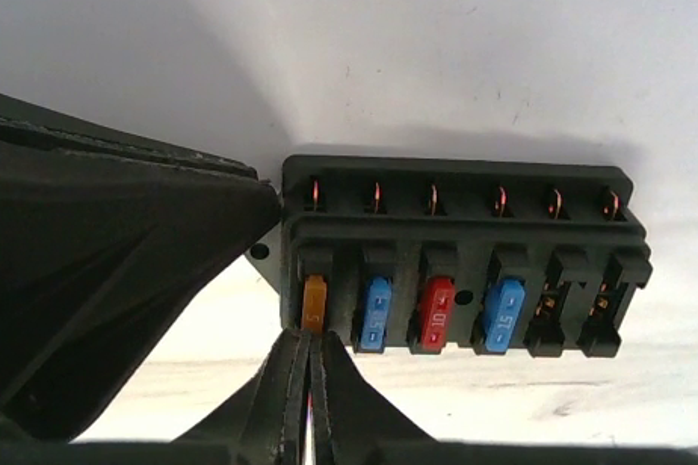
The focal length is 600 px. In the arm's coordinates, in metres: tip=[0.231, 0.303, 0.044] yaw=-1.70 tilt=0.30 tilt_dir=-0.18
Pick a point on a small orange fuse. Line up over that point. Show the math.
Small orange fuse: at (313, 293)
Going straight down, the gripper lands at: (298, 322)
Offset right in the picture ≈ 0.004 m
Offset up in the picture ≈ 0.015 m
Picture right, in the arm's axes = (cos(yaw), sin(yaw)) = (cos(-1.70), sin(-1.70)) = (-0.129, -0.992)
Picture up, in the arm's axes = (-sin(yaw), cos(yaw)) = (0.992, -0.129)
Move = offset right × picture right + offset up × picture up = 0.004 × (-0.129, -0.992) + 0.015 × (0.992, -0.129) = (0.014, -0.006) m
New position = tip + move = (0.231, 0.303) + (0.014, -0.006) = (0.245, 0.297) m
Distance to move = √(0.014² + (-0.006)²) = 0.015 m
Lined up before the move (within 0.02 m)? 0.015 < 0.02, so yes
